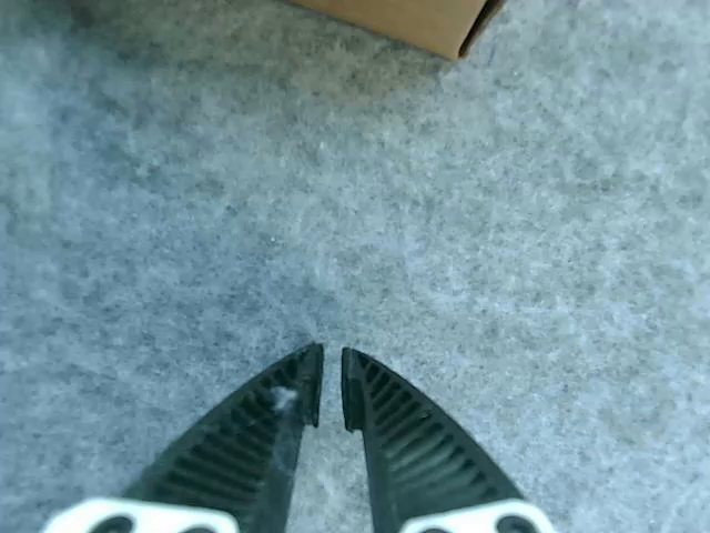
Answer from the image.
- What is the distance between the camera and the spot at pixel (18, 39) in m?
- approximately 0.133 metres
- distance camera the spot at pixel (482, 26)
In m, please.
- approximately 0.133 metres
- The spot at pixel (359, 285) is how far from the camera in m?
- approximately 0.135 metres
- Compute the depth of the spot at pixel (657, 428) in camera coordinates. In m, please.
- approximately 0.141 metres
